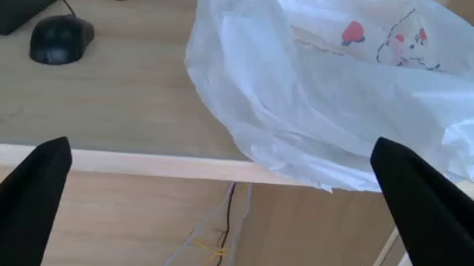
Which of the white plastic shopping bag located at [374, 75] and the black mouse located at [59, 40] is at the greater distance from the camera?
The black mouse.
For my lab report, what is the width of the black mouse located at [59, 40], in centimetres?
5.8 cm.
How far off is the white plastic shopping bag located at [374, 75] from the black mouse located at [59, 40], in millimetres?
285 mm.
